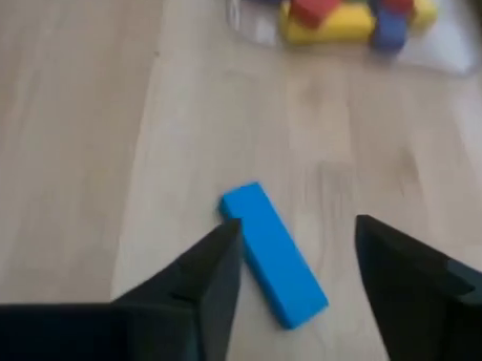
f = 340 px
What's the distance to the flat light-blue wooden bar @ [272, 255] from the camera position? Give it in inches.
6.9

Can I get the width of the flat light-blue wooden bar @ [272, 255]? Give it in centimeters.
2.6

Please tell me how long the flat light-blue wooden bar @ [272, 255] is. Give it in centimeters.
7.7

